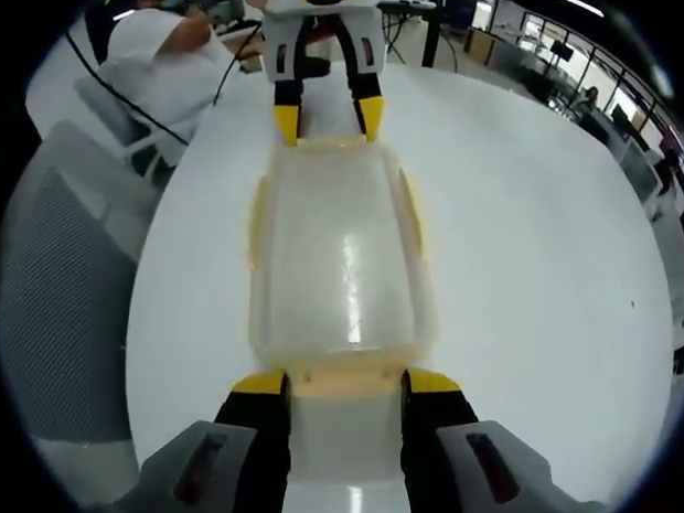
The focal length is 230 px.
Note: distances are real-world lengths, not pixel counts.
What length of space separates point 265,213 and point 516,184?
25.1cm

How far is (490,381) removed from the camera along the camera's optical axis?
0.117m

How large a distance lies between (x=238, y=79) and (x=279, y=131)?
0.840 ft

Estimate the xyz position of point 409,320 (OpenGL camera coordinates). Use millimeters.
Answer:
(42, -40, -137)

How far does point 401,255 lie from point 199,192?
189mm

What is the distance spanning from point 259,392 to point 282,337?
52mm

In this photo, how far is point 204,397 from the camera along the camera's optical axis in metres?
0.115

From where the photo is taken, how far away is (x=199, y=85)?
0.396 metres

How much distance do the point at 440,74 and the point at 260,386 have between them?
529 mm

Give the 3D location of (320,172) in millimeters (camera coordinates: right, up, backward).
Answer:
(-18, 71, -190)

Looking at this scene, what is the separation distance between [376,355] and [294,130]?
0.185m

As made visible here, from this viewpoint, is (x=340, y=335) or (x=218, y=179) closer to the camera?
(x=340, y=335)

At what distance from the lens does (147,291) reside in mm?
146

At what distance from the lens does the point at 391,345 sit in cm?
13.0

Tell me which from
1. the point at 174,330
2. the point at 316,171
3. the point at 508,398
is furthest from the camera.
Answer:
the point at 316,171

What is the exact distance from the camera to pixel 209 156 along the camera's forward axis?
21.0 centimetres

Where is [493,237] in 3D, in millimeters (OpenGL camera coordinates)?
(124, 16, -162)

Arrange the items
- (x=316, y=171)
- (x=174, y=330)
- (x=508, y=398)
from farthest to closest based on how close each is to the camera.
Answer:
(x=316, y=171) → (x=174, y=330) → (x=508, y=398)

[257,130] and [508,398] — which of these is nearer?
[508,398]

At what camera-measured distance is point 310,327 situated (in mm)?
136

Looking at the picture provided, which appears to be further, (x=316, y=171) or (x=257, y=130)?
(x=257, y=130)

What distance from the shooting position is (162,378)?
11.7 cm

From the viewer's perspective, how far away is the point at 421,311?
13.9 cm
